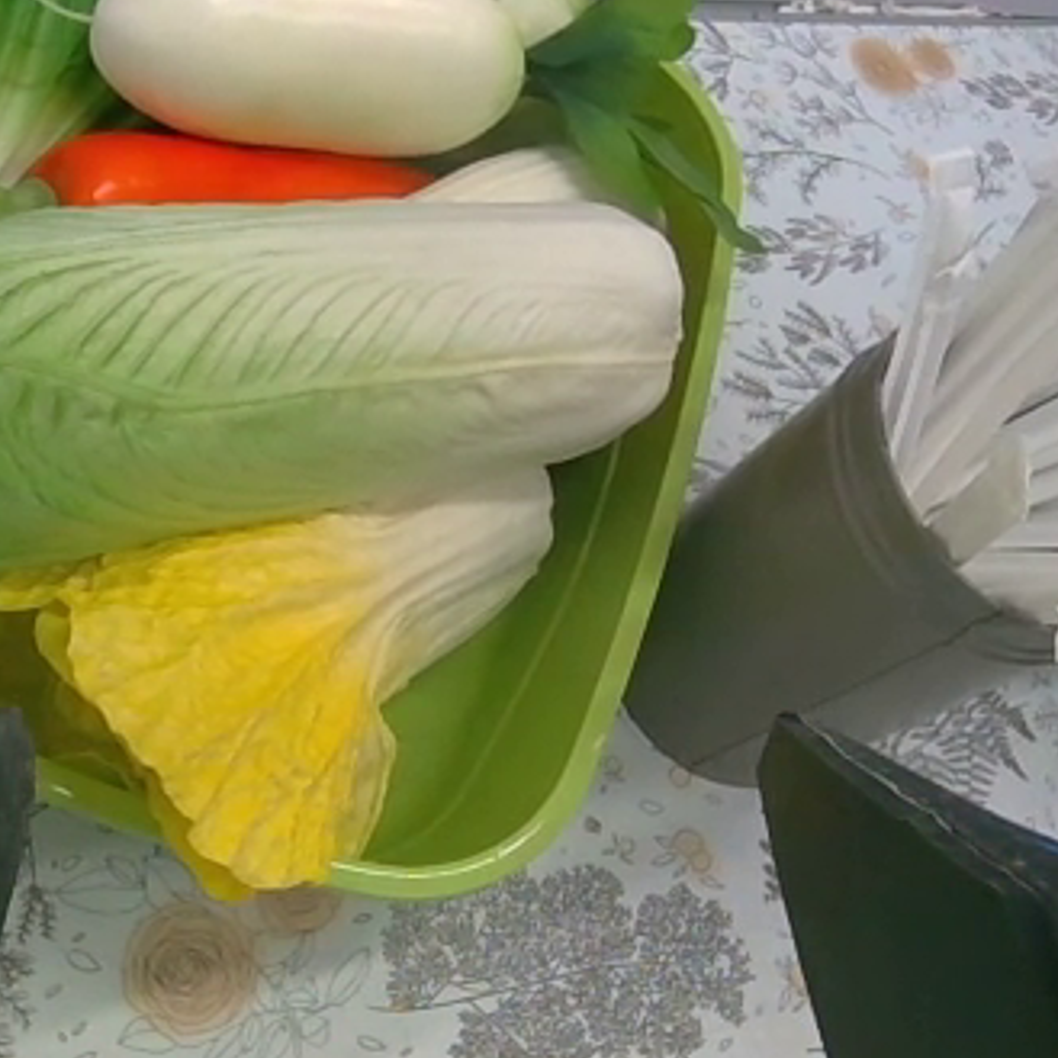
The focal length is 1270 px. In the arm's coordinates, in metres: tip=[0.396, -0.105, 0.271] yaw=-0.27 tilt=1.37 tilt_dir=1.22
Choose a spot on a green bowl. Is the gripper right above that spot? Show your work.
Green bowl: pixel (503, 725)
Where the gripper would land: (109, 1028)
Offset right in the image ≈ 0.111 m
Offset up in the image ≈ 0.095 m
Image right, in the arm's axes = (cos(yaw), sin(yaw)) = (cos(-0.27), sin(-0.27)) = (0.964, -0.267)
Image up, in the arm's axes = (-sin(yaw), cos(yaw)) = (0.267, 0.964)
Move = offset right · image right + offset up · image up = 0.111 · (0.964, -0.267) + 0.095 · (0.267, 0.964) = (0.132, 0.062) m
New position = tip + move = (0.396, -0.105) + (0.132, 0.062) = (0.528, -0.043) m
Length of the move = √(0.132² + 0.062²) = 0.146 m
Lined up (within 0.02 m)? 0.146 ≥ 0.02, so no
